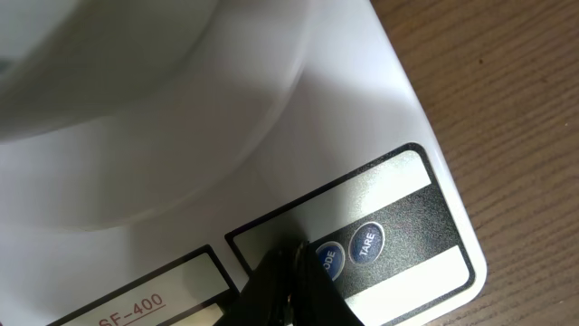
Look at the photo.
Point <537, 124> vs point <309, 88>: how much deeper into the scene is the first?
=> approximately 2.4 centimetres
Which one is more distant from the lens: point <144, 293> or point <314, 275>?
=> point <144, 293>
What depth would a depth sensor at the camera report for point <548, 282>?
=> approximately 11.6 centimetres
